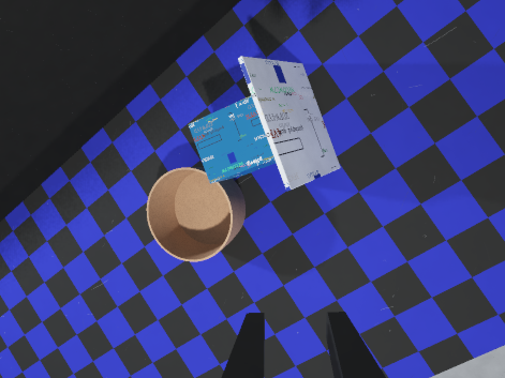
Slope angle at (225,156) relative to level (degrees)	0
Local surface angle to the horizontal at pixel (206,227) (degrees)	0
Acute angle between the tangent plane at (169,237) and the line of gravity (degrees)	4
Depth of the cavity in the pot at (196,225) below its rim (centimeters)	6.2
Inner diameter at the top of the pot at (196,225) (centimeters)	12.6
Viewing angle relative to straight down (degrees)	21
